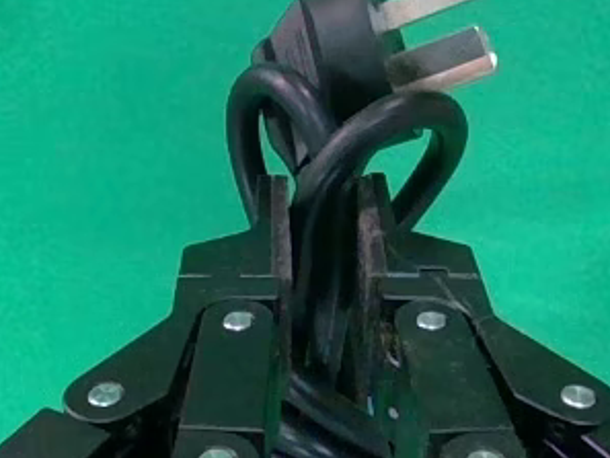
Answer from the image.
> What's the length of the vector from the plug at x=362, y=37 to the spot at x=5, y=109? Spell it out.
one hundred eighty-two millimetres
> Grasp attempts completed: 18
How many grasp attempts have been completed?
18 grasp attempts
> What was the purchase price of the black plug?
The purchase price cannot be determined from the photo.
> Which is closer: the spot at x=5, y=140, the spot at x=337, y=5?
the spot at x=337, y=5
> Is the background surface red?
No, the background surface is green.
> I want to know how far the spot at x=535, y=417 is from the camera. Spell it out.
one hundred ten millimetres
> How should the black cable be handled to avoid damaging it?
It should be gripped gently, without sharp bending, crushing or pulling.
